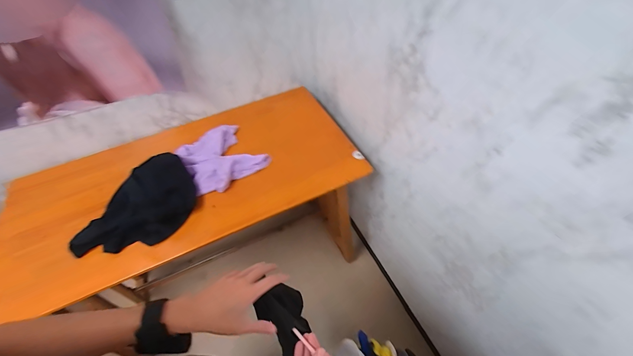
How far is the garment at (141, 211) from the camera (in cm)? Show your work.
Endpoints: (170, 152), (77, 258)
Physical size: about 40.8 cm
Size in pixels = sqrt((170 - 77)^2 + (258 - 152)^2) = 141 px
Focal length: about 270 px
Distance from the camera = focal length * physical size / size in pixels = 270 * 40.8 / 141 = 78.1 cm
